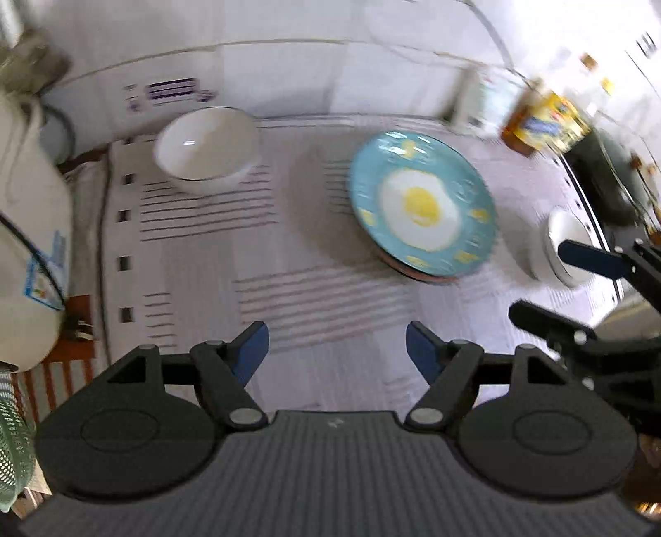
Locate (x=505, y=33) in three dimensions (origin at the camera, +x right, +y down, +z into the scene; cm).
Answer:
(24.3, -31.6, 30.3)

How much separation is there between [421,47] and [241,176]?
28.4cm

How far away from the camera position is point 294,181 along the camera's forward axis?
13.64 inches

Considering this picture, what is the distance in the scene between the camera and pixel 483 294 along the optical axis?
36.2cm

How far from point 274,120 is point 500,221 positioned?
34.6cm

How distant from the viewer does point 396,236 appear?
0.34 meters

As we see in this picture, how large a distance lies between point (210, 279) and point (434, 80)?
405mm

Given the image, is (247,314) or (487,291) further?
(487,291)

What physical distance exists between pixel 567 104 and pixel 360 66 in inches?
14.37

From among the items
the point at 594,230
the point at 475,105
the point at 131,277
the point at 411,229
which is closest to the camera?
the point at 131,277

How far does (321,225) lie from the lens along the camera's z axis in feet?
1.10

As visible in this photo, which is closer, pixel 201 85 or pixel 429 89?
pixel 201 85

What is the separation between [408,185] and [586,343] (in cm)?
27.9

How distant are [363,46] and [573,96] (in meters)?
0.43

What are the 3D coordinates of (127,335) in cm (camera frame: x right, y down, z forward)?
(-20.5, 7.8, 25.4)

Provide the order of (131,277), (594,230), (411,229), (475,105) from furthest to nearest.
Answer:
(594,230) → (475,105) → (411,229) → (131,277)

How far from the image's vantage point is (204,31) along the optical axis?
0.759 feet

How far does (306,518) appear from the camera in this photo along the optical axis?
35 mm

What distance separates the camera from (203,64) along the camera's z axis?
0.890ft

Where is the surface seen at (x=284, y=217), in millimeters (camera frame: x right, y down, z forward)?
(-52, -43, 330)

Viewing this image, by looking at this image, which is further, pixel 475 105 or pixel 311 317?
pixel 475 105

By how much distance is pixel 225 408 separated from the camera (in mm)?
62

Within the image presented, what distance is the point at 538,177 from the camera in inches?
18.81
